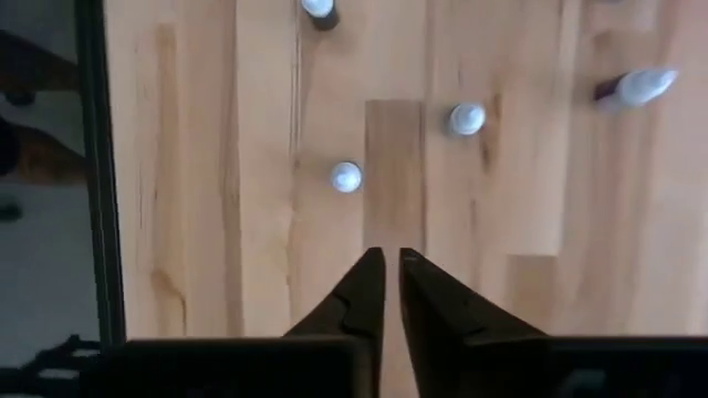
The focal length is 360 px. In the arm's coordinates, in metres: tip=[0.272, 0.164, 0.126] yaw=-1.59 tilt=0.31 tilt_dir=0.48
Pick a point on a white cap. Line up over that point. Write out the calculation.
White cap: pixel (347, 176)
Where the gripper would land: (405, 209)
Error right in the image ≈ -0.031 m
Error up in the image ≈ 0.023 m
Image right, in the arm's axes = (cos(yaw), sin(yaw)) = (cos(-1.59), sin(-1.59)) = (-0.019, -1.000)
Image up, in the arm's axes = (-sin(yaw), cos(yaw)) = (1.000, -0.019)
Move = error right × image right + error up × image up = -0.031 × (-0.019, -1.000) + 0.023 × (1.000, -0.019) = (0.024, 0.031) m
Goal = tip + move = (0.272, 0.164) + (0.024, 0.031) = (0.296, 0.195) m
Distance to move = √(0.024² + 0.031²) = 0.039 m
Lined up before moving (within 0.02 m)? 0.039 ≥ 0.02, so no
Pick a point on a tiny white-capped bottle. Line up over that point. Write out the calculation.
Tiny white-capped bottle: pixel (635, 87)
Where the gripper would land: (405, 209)
Error right in the image ≈ 0.125 m
Error up in the image ≈ 0.071 m
Image right, in the arm's axes = (cos(yaw), sin(yaw)) = (cos(-1.59), sin(-1.59)) = (-0.019, -1.000)
Image up, in the arm's axes = (-sin(yaw), cos(yaw)) = (1.000, -0.019)
Move = error right × image right + error up × image up = 0.125 × (-0.019, -1.000) + 0.071 × (1.000, -0.019) = (0.069, -0.126) m
Goal = tip + move = (0.272, 0.164) + (0.069, -0.126) = (0.341, 0.038) m
Distance to move = √(0.069² + (-0.126)²) = 0.144 m
Lined up before moving (within 0.02 m)? 0.144 ≥ 0.02, so no
